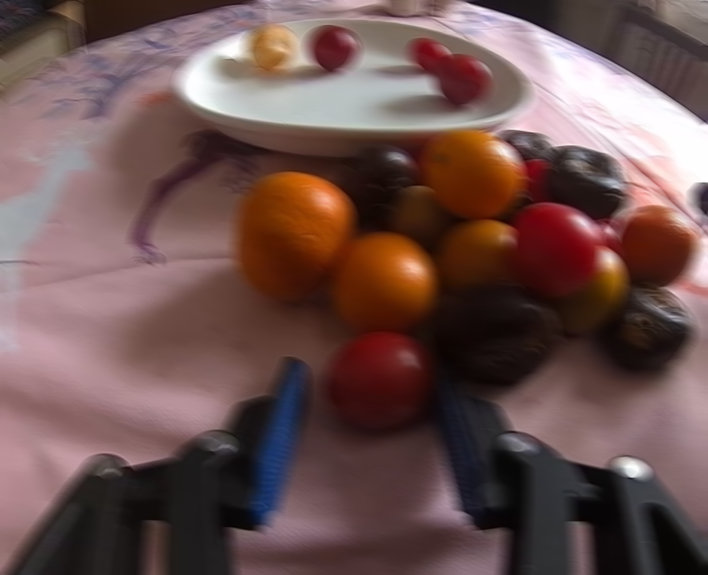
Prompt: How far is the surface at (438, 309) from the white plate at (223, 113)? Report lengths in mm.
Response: ~148 mm

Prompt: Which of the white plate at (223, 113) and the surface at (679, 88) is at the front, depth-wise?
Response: The white plate at (223, 113) is closer.

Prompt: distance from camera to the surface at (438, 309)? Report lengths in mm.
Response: The camera is 119 mm from the surface at (438, 309).

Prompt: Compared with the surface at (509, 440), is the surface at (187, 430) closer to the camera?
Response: no

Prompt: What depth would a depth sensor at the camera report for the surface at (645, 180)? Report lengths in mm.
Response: Close to 217 mm.

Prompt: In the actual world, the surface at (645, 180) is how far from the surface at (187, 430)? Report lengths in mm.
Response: My estimate is 313 mm.

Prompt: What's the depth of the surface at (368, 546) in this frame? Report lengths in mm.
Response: Around 88 mm.

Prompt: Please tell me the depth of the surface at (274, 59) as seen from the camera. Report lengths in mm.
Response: Its depth is about 276 mm.

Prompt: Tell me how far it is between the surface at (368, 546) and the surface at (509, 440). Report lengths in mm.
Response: 49 mm

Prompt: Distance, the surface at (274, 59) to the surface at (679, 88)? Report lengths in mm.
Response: My estimate is 971 mm.

